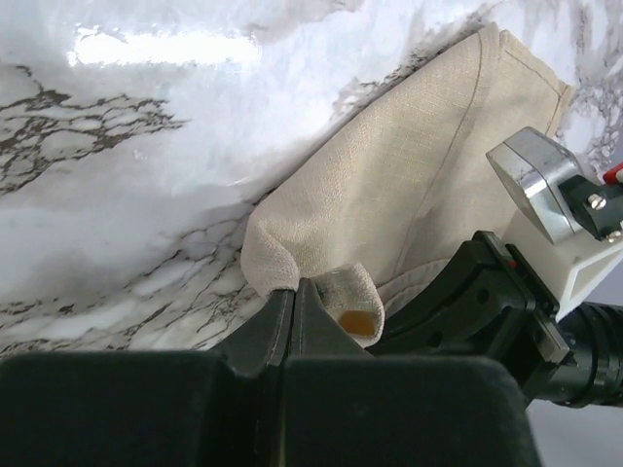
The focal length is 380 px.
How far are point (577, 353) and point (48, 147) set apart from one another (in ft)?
0.782

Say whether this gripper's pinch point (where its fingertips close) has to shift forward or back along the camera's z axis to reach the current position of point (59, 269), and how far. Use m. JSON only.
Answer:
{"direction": "back", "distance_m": 0.021}

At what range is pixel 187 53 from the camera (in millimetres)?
130

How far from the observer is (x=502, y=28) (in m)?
0.241

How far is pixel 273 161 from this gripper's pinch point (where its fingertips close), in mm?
57

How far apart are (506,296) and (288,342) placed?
0.394 ft

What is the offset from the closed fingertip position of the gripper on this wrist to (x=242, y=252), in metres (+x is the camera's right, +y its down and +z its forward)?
(-0.024, -0.013, 0.011)

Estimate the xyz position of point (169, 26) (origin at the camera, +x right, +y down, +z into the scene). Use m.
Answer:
(-0.047, -0.070, 0.124)

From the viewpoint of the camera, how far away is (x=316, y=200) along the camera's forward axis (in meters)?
0.167

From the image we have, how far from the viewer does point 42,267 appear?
12.5cm

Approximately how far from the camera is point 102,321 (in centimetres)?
14.4

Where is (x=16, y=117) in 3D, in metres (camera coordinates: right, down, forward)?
(-0.085, -0.035, 0.108)

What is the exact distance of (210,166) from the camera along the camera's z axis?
0.150 meters

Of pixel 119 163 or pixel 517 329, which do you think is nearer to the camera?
pixel 119 163

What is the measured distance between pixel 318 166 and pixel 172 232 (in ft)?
0.224

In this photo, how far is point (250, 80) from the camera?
148 mm

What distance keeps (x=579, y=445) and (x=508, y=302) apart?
0.684 meters

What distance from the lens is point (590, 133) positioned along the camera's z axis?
15.99 inches

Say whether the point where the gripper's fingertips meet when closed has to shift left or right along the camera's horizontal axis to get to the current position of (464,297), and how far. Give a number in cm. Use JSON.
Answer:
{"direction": "right", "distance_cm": 7.9}

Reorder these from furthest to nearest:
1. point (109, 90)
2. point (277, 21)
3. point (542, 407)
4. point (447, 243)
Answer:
1. point (542, 407)
2. point (447, 243)
3. point (277, 21)
4. point (109, 90)

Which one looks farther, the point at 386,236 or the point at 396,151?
the point at 386,236

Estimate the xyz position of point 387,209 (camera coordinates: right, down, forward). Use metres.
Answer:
(0.043, -0.017, 0.222)

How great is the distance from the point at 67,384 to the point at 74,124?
112 millimetres

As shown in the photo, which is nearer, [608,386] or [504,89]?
[608,386]

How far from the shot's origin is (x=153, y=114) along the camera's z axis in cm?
13.0

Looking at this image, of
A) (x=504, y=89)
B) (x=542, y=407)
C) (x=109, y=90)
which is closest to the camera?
(x=109, y=90)

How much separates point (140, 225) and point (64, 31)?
0.064 meters
